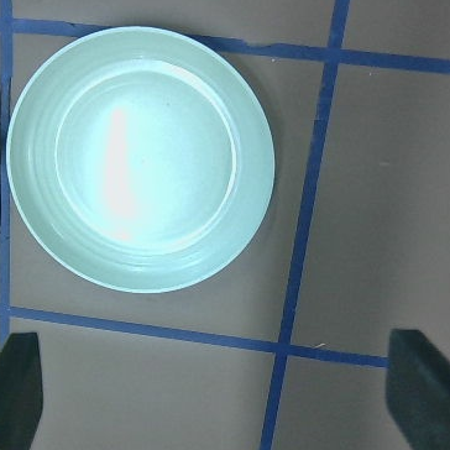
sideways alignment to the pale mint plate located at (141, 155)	4.0 cm left.
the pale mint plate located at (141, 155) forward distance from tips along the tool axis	28.4 cm.
